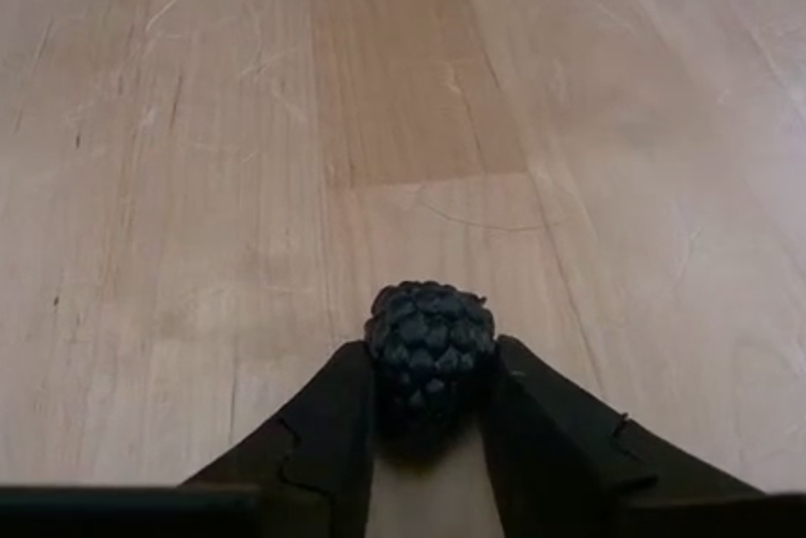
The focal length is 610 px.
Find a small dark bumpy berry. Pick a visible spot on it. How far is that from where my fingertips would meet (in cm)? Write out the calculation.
Where the fingertips would meet: at (417, 372), depth ≈ 11.0 cm
Small dark bumpy berry: at (428, 327), depth ≈ 9.7 cm
Forward = object depth − fingertip depth = 9.7 − 11.0 = -1.3 cm
Right of the fingertips ≈ 0.1 cm
Down from the fingertips ≈ -0.9 cm
Distance = √(forward² + right² + down²) = √((-1.3)² + 0.1² + (-0.9)²) = 1.6 cm
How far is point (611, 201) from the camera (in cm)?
13.1
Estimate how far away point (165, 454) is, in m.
0.10
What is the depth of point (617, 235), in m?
0.13
